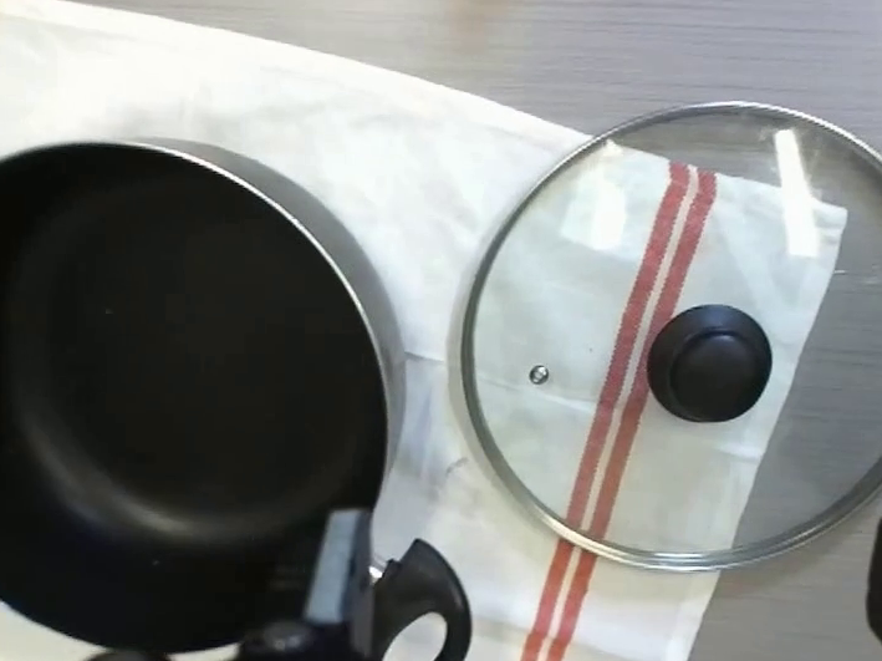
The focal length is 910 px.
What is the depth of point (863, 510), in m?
0.507
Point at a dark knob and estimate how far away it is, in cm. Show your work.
Pixel: (712, 345)
Opposite edges: (648, 363), (771, 363)
Size in pixels = 771 - 648 = 123 px
Actual size: about 5.7 cm
Depth = focal length * actual size / size in pixels = 910 * 5.7 / 123 = 42.2 cm
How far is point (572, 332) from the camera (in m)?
0.488
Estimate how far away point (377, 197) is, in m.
0.477
